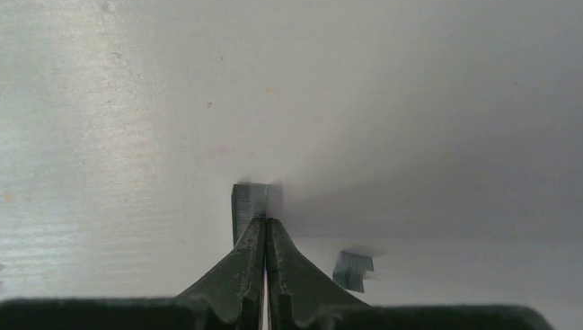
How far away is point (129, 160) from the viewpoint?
0.461ft

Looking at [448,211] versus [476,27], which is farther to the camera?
[448,211]

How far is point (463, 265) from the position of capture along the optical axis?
0.15 metres

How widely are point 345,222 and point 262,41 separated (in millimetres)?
72

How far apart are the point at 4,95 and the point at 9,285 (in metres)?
0.10

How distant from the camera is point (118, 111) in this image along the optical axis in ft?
0.43

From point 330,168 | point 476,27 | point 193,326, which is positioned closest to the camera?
point 193,326

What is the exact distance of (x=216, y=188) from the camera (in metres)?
0.14

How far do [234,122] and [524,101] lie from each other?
91mm

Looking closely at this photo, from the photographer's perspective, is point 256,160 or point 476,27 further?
point 256,160

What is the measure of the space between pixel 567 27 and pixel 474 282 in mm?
96

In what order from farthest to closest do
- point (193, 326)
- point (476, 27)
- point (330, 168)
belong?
point (330, 168)
point (476, 27)
point (193, 326)

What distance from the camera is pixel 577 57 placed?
0.380ft

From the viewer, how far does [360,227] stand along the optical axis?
14.8cm

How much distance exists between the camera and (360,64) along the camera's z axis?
120 mm

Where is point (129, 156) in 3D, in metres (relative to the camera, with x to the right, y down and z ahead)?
(-0.060, -0.003, 0.140)

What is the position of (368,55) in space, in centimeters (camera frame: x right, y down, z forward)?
(2.3, -3.3, 11.9)

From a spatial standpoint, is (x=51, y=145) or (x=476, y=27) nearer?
(x=476, y=27)

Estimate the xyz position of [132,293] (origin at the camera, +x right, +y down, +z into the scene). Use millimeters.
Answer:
(-74, 60, 173)

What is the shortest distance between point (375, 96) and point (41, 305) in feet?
0.36

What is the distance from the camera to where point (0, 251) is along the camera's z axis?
16.7 centimetres

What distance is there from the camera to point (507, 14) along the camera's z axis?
11.2 centimetres
